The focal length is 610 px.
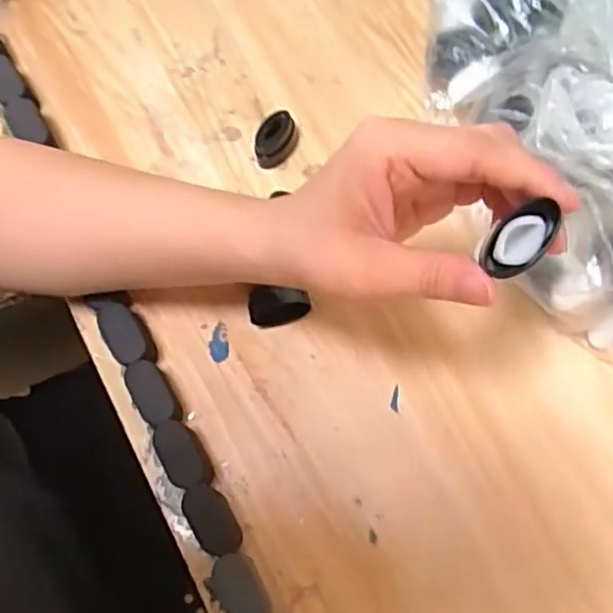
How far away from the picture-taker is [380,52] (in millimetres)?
431

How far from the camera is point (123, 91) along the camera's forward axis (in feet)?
1.395

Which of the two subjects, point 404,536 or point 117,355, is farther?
point 117,355

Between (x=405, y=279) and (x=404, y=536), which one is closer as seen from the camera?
(x=405, y=279)

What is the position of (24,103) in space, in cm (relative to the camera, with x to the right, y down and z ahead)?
(-16.8, -12.0, 41.1)

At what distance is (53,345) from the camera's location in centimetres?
54.2

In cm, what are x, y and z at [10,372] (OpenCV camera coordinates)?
(-24.3, 5.9, 53.8)

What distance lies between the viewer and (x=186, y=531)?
31.2 cm

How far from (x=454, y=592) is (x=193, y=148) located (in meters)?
0.304

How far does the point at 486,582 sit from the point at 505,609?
16 mm

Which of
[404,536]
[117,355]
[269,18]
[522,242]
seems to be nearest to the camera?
[522,242]

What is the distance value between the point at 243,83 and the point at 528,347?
0.819ft

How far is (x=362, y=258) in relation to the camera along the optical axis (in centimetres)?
23.5

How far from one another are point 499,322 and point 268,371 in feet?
0.441

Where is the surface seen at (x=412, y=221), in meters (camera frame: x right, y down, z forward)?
(0.049, -0.038, 0.279)

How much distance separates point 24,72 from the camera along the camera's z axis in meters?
0.438

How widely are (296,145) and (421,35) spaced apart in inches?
4.82

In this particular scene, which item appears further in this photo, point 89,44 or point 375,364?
point 89,44

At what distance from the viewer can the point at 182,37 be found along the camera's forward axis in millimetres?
434

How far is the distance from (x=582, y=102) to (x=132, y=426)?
278 millimetres

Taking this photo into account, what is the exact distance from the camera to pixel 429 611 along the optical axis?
0.934 ft

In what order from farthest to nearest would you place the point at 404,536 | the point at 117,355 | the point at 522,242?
1. the point at 117,355
2. the point at 404,536
3. the point at 522,242

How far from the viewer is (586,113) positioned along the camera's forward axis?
10.78 inches
